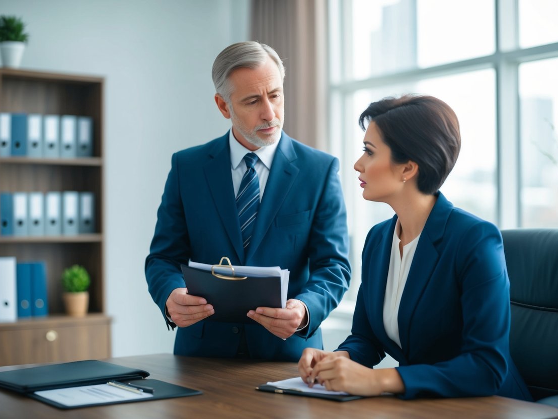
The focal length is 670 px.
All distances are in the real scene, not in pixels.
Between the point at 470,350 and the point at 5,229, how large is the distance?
3.08 m

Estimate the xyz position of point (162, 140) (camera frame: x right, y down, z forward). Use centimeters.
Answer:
(-82, -49, 477)

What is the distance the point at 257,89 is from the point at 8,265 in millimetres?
2299

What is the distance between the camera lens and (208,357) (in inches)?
81.0

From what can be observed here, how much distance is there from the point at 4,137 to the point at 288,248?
95.1 inches

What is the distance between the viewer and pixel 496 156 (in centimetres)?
352

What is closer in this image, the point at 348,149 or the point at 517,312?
the point at 517,312

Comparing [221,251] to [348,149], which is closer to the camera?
[221,251]

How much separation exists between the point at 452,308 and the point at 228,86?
1.05 metres

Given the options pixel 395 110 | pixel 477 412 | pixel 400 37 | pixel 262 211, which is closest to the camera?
pixel 477 412

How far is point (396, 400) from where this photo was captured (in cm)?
145

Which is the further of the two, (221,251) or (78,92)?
(78,92)

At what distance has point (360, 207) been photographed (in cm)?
451

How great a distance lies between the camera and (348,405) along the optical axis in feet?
4.61

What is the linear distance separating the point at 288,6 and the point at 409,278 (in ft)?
10.5

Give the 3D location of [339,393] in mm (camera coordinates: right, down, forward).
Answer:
(135, 407, 1495)

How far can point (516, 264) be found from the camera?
2028 mm

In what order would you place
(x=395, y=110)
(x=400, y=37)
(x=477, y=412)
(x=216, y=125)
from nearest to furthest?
(x=477, y=412) < (x=395, y=110) < (x=400, y=37) < (x=216, y=125)

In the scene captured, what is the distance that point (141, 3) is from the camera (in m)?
4.69

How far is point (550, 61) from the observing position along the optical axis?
11.0 ft

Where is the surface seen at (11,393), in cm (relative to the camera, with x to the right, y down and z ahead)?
(-62, 43, 158)

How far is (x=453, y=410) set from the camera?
1.36 meters

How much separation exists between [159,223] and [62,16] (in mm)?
2691
